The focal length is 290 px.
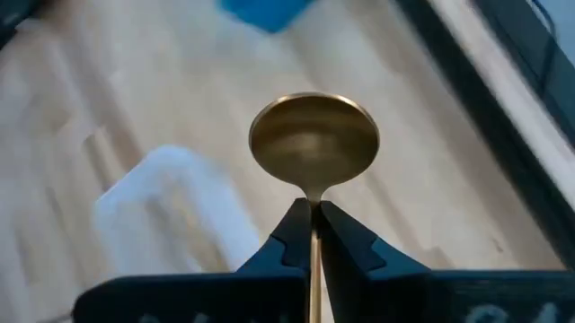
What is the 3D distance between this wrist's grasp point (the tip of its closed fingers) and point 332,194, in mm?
169

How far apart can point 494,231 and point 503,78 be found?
0.119m

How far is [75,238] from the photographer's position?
40.4 centimetres

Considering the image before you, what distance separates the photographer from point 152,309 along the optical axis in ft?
0.113

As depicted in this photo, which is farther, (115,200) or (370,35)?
(115,200)

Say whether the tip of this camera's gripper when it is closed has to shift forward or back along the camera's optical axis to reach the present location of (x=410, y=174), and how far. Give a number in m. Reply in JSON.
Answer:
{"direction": "forward", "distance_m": 0.142}

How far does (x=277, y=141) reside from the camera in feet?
0.339

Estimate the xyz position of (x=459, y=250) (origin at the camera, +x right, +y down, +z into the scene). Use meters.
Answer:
(0.137, 0.074, 0.238)

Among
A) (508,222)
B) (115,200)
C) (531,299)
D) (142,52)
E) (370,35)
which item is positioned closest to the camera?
(531,299)

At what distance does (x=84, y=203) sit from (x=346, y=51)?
39.3 cm

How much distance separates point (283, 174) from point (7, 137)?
572 mm

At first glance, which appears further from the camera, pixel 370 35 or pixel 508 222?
pixel 370 35

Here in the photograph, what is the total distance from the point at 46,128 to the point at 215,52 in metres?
0.305

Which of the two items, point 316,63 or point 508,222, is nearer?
point 508,222

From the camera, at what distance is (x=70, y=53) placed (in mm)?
401

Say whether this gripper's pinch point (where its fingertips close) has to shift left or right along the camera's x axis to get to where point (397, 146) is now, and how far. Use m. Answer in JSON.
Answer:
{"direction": "right", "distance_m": 0.081}

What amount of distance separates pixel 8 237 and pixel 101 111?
285mm

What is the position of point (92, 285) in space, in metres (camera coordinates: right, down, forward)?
(-0.274, 0.170, 0.394)

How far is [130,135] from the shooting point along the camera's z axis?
365mm

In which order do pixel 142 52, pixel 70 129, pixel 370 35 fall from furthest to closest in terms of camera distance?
pixel 70 129 → pixel 142 52 → pixel 370 35

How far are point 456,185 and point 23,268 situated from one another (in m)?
0.610

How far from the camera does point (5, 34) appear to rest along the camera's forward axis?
1.447ft

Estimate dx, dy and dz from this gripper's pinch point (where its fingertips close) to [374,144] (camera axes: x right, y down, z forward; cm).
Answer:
(1.8, -2.5, -0.7)

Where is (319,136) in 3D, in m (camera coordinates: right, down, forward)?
(0.009, -0.009, 0.103)

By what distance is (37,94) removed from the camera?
16.89 inches

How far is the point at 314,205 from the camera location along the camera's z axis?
3.88 inches

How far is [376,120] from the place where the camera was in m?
0.260
